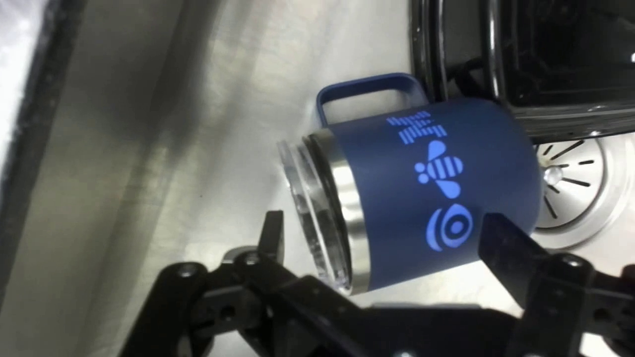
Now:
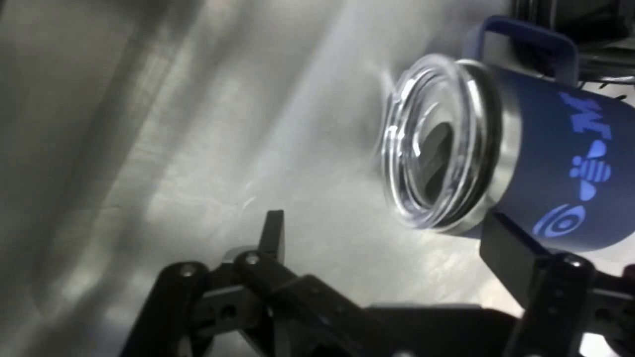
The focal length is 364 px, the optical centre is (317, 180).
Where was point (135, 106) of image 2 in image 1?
[136, 246]
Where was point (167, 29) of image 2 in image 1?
[154, 178]
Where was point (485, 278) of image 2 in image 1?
hidden
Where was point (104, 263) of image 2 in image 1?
out of view
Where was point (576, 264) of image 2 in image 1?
on the gripper
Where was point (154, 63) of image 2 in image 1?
[147, 207]
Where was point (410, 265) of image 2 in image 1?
hidden
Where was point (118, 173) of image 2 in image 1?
[129, 306]
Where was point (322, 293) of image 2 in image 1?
on the gripper
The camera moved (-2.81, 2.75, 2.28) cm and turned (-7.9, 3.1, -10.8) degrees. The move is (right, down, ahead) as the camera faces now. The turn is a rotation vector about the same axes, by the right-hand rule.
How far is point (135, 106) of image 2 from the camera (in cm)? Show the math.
In image 1: (136, 246)
Lens distortion: small
Corrected for the turn = (136, 246) rotated by (7.9, -3.1, 10.8) degrees = (108, 159)
Disparity in y = 159 - 106 = 53 px
Pixels from centre = 159 - 180 = -21 px
Depth = (focal length × move down - pixels from centre × move ahead) / disparity = (364 × 2.75 - (-21) × 2.28) / 53 = (1001 - (-47.88)) / 53 = 1048.88 / 53 = 19.8 cm
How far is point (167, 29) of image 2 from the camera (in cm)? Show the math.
In image 1: (154, 178)
Lens distortion: small
Corrected for the turn = (154, 178) rotated by (7.9, -3.1, 10.8) degrees = (135, 93)
Disparity in y = 93 - 29 = 64 px
Pixels from centre = 93 - 180 = -87 px
Depth = (focal length × move down - pixels from centre × move ahead) / disparity = (364 × 2.75 - (-87) × 2.28) / 64 = (1001 - (-198.36)) / 64 = 1199.36 / 64 = 18.7 cm
